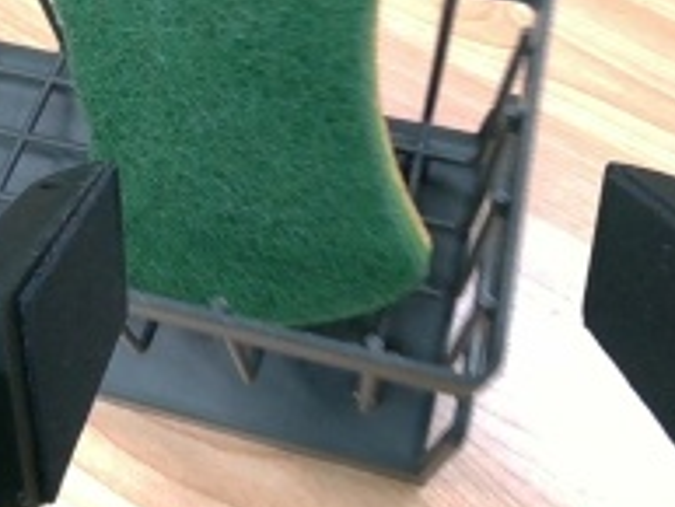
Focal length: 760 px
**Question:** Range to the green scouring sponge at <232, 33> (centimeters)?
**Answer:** 14.3

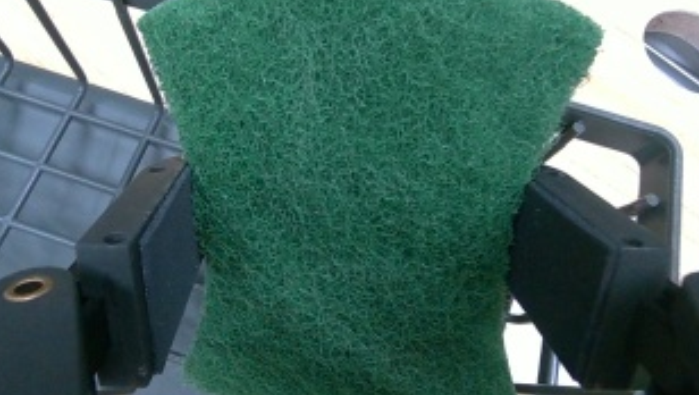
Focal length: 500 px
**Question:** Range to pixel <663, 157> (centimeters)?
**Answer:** 10.9

